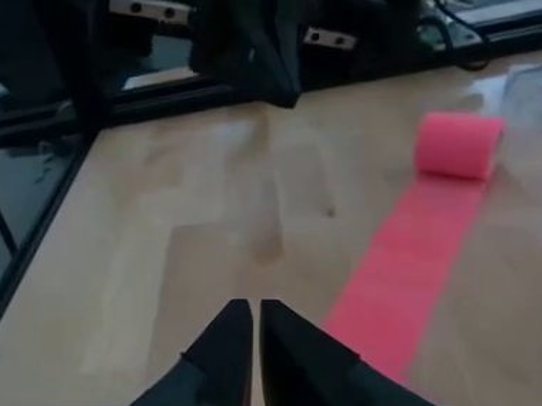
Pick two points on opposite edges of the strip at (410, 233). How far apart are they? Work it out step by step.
Actual size ≈ 5.1 cm
Endpoints: (385, 222), (456, 253)
Apparent size = √((456 - 385)² + (253 - 222)²) = 77 px
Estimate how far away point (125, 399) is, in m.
0.253
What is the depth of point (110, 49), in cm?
27.4
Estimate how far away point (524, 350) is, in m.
0.229
